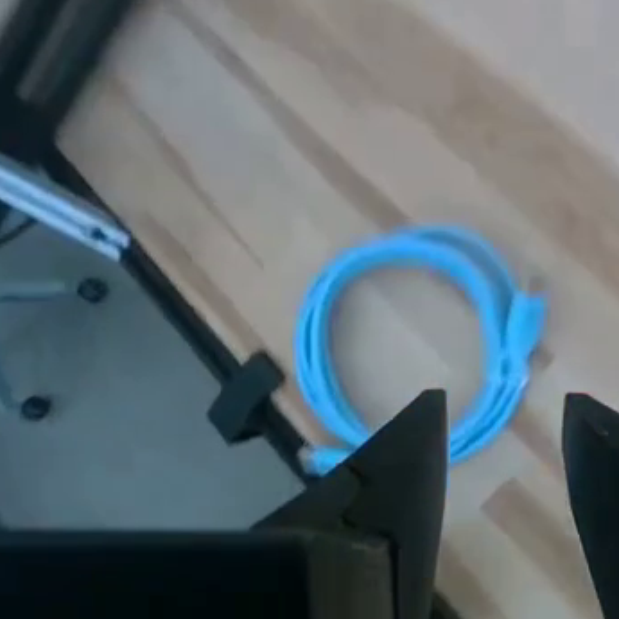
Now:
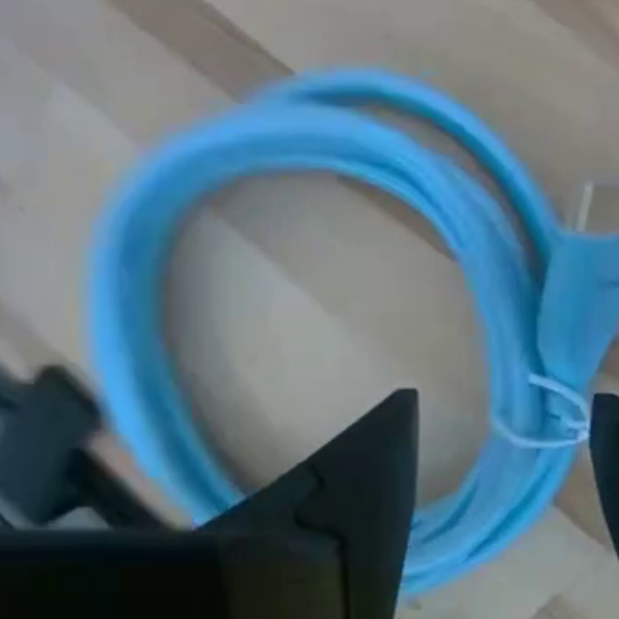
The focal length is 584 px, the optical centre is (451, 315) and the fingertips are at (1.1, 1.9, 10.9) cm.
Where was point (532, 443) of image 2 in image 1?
[498, 381]
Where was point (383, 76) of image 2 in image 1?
[449, 225]
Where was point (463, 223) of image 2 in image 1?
[479, 290]
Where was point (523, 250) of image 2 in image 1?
[502, 302]
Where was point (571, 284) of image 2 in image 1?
[520, 316]
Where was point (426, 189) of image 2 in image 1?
[464, 274]
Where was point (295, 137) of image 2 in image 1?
[412, 249]
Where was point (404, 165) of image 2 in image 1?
[456, 265]
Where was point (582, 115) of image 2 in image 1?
[527, 248]
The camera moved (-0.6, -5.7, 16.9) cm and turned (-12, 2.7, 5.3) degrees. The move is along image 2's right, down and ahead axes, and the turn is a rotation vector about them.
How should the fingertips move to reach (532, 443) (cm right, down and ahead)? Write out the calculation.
Match in image 1: (498, 381)
Lens distortion: small
Without the rotation = (498, 381) rotated by (12, -2.7, -5.3) degrees = (470, 255)
Shift in y = 255 - 443 = -188 px
Pixels from centre = 255 - 315 = -60 px
Depth = (focal length * move down - pixels from centre * move ahead) / shift = (584 * (-5.7) - (-60) * 16.9) / (-188) = (-3328.8 - (-1014)) / (-188) = -2314.8 / (-188) = 12.3 cm
Right of the camera = (x - centre x) * depth / focal length = (532 - 451) * 12.3 / 584 = 1.7 cm
Down from the camera = (y - centre y) * depth / focal length = (443 - 315) * 12.3 / 584 = 2.7 cm
Offset = (right, down, depth) - fingertips = (1.7, 2.7, 12.3) - (1.1, 1.9, 10.9) = (0.6, 0.8, 1.4) cm
Is that point where the fingertips would close? maybe
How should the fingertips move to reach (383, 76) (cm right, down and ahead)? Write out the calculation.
Match in image 1: (449, 225)
Lens distortion: small, but the shift is too small to rely on once the turn is undone
Estimated depth ~ 12.7 cm
Right of the camera = (x - centre x) * depth / focal length = (383 - 451) * 12.7 / 584 = -1.5 cm
Down from the camera = (y - centre y) * depth / focal length = (76 - 315) * 12.7 / 584 = -5.2 cm
Offset = (right, down, depth) - fingertips = (-1.5, -5.2, 12.7) - (1.1, 1.9, 10.9) = (-2.6, -7.1, 1.8) cm
Is that point where the fingertips would close? no
